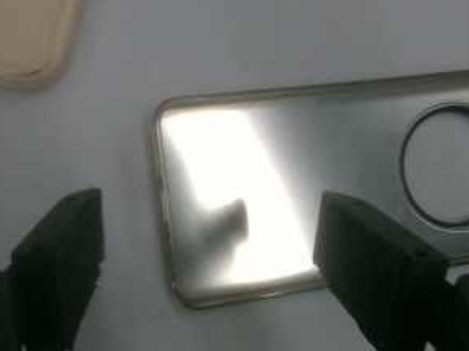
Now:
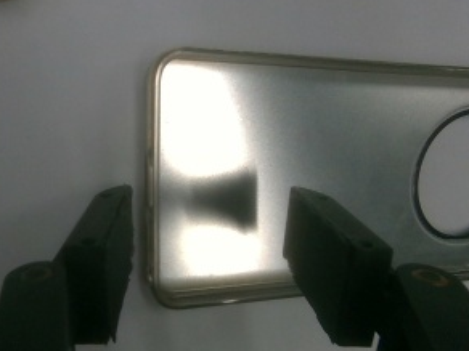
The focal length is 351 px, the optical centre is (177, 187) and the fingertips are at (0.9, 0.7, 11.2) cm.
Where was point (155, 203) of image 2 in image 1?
[169, 219]
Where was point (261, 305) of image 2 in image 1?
[278, 301]
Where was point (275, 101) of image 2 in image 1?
[261, 127]
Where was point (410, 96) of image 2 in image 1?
[378, 106]
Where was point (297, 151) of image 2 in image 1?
[287, 164]
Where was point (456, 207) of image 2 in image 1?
[451, 197]
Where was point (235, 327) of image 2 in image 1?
[254, 326]
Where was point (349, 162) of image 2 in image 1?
[334, 168]
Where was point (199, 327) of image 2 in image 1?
[225, 327]
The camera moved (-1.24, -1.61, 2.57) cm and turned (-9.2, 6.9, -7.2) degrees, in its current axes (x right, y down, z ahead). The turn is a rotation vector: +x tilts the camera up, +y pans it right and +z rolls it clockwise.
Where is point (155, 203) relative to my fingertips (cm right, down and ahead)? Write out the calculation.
Same point in image 1: (169, 219)
Lens distortion: small
Corrected for the turn = (169, 219) rotated by (9.2, -6.9, 7.2) degrees = (126, 159)
Parallax in y = 159 - 203 = -44 px
Pixels from centre = 159 - 187 = -28 px
Depth = (focal length * move down - pixels from centre * move ahead) / parallax = (351 * (-1.61) - (-28) * 2.57) / (-44) = (-565.11 - (-71.96)) / (-44) = -493.15 / (-44) = 11.2 cm
Right of the camera = (x - centre x) * depth / focal length = (155 - 177) * 11.2 / 351 = -0.7 cm
Down from the camera = (y - centre y) * depth / focal length = (203 - 187) * 11.2 / 351 = 0.5 cm
From the fingertips = (right, down, depth) - fingertips = (-0.7, 0.5, 11.2) - (0.9, 0.7, 11.2) = (-1.6, -0.2, 0.0) cm
Between the fingers? yes
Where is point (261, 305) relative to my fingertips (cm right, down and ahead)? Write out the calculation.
Same point in image 1: (278, 301)
Lens distortion: small
Corrected for the turn = (278, 301) rotated by (9.2, -6.9, 7.2) degrees = (220, 248)
Parallax in y = 248 - 305 = -57 px
Pixels from centre = 248 - 187 = 61 px
Depth = (focal length * move down - pixels from centre * move ahead) / parallax = (351 * (-1.61) - 61 * 2.57) / (-57) = (-565.11 - 156.77) / (-57) = -721.88 / (-57) = 12.7 cm
Right of the camera = (x - centre x) * depth / focal length = (261 - 177) * 12.7 / 351 = 3.0 cm
Down from the camera = (y - centre y) * depth / focal length = (305 - 187) * 12.7 / 351 = 4.3 cm
From the fingertips = (right, down, depth) - fingertips = (3.0, 4.3, 12.7) - (0.9, 0.7, 11.2) = (2.1, 3.6, 1.5) cm
Between the fingers? no
